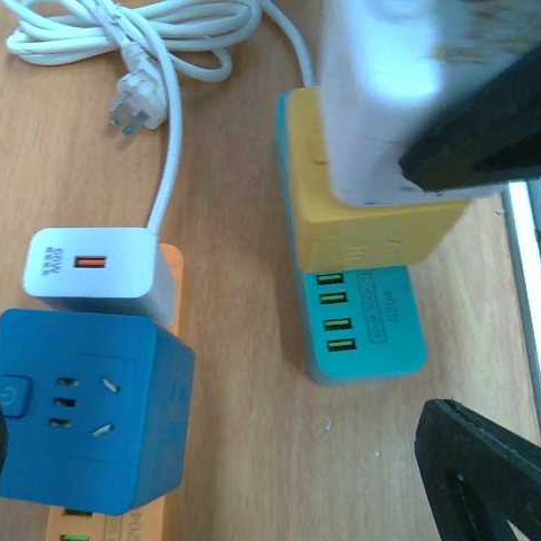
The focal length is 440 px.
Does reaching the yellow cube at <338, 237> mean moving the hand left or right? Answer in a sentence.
Compared with the jaws, the yellow cube at <338, 237> is off to the right.
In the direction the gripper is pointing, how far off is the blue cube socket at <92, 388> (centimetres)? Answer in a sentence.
The forward distance from the fingertips along the tool axis to the blue cube socket at <92, 388> is 3.7 centimetres.
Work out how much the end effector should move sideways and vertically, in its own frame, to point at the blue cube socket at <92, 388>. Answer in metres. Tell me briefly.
The gripper should go 0.038 metres left and 0.023 metres down.
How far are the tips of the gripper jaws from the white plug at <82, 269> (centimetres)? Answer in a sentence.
Distance from the claw tips to the white plug at <82, 269> is estimated at 9.1 centimetres.
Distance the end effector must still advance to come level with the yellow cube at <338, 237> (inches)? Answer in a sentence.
The approach depth from the fingertips to the yellow cube at <338, 237> is about 3.4 inches.
